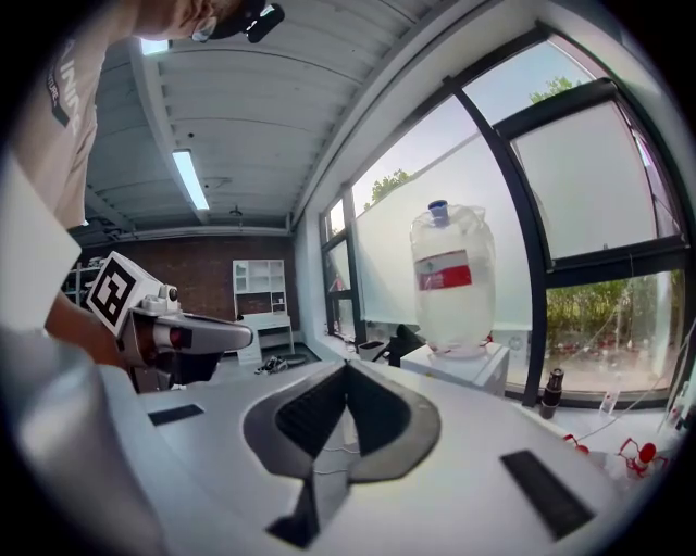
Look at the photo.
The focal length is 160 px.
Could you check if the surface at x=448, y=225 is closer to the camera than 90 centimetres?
yep
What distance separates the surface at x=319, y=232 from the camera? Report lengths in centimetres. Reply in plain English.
About 287 centimetres.
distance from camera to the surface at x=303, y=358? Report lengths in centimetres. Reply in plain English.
254 centimetres, roughly.
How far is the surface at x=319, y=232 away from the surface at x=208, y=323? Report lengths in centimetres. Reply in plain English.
It comes to 290 centimetres.
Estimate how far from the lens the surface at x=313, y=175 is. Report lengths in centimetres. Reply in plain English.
201 centimetres, roughly.
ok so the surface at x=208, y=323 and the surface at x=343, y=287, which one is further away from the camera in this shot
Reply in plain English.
The surface at x=343, y=287 is further.
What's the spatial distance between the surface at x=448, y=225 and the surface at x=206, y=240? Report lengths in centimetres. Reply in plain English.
Roughly 410 centimetres in a straight line.
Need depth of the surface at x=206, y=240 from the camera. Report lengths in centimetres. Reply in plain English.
The depth is 273 centimetres.
